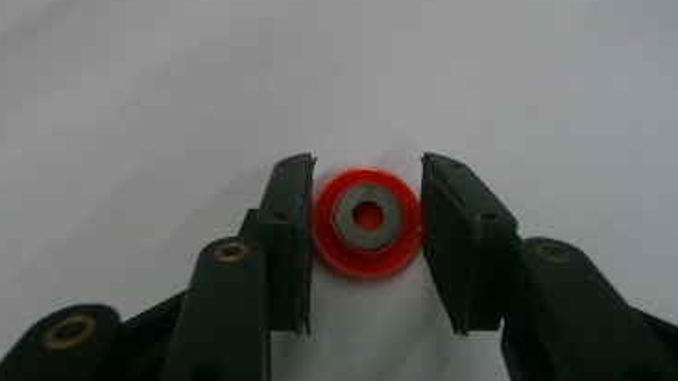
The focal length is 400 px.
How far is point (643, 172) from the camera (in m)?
0.121
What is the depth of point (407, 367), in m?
0.098
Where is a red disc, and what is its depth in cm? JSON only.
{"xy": [361, 263], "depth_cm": 9.2}
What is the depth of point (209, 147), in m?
0.121
